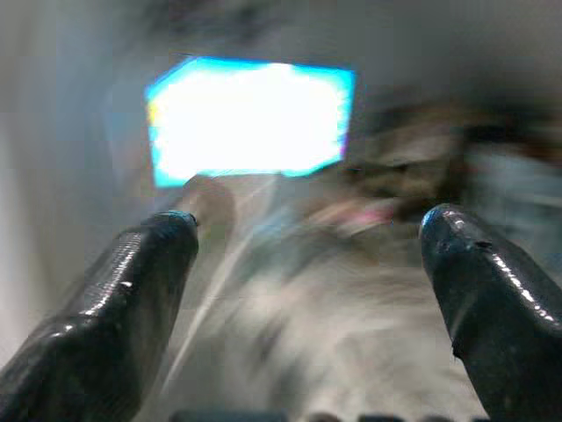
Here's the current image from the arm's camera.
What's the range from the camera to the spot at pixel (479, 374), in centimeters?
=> 7.5 cm
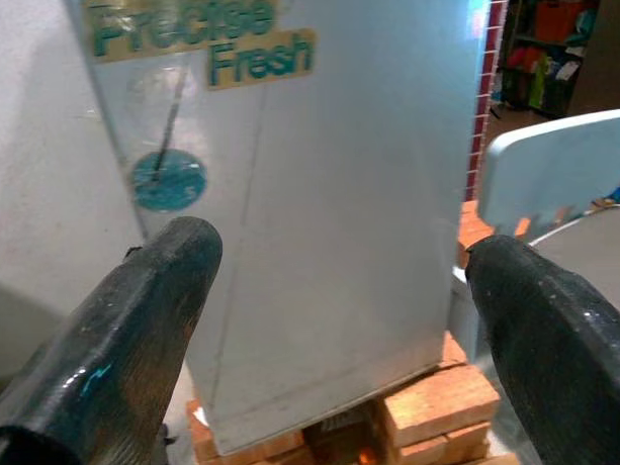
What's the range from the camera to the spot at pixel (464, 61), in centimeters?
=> 48.4 cm
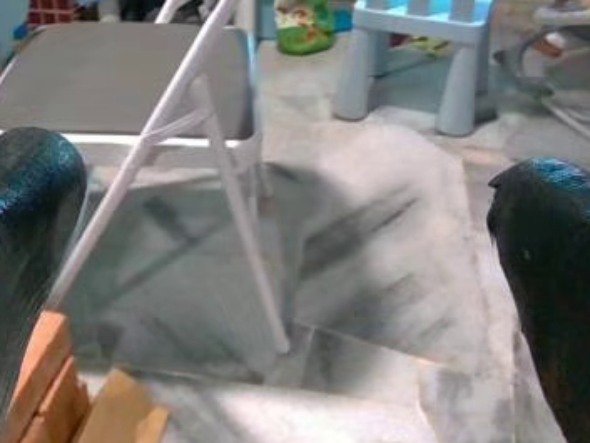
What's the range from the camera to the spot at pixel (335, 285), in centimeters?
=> 119.5 cm
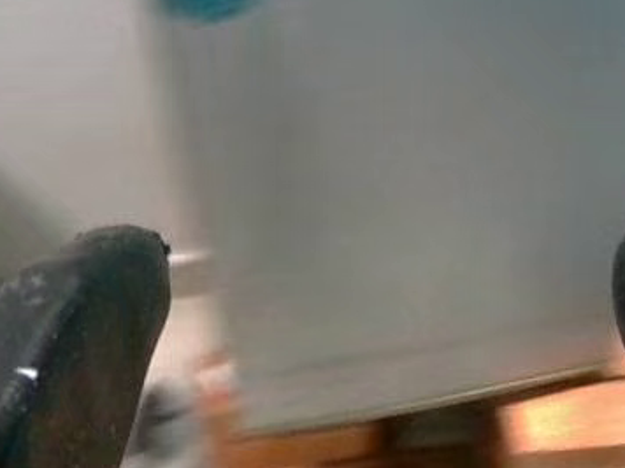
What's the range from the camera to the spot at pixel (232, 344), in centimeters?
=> 67.1 cm
